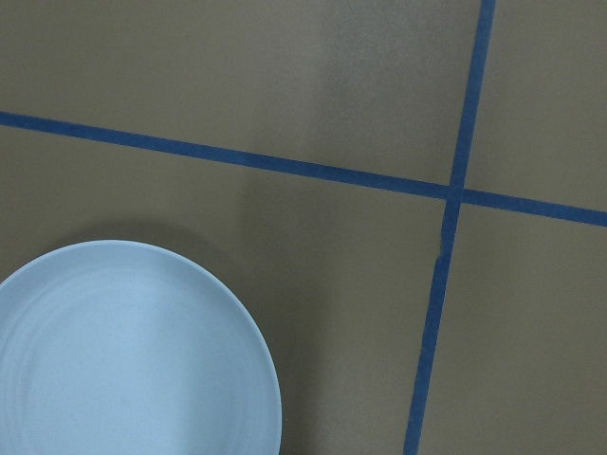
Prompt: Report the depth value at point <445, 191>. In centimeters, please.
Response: 30.5

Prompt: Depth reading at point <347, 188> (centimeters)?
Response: 30.9

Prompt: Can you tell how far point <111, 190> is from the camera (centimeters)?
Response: 31.9

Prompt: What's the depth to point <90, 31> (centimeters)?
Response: 32.4

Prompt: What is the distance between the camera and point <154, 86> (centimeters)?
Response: 32.0

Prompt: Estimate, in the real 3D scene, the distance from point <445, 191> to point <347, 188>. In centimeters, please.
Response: 6.8

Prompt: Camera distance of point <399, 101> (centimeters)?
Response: 30.9

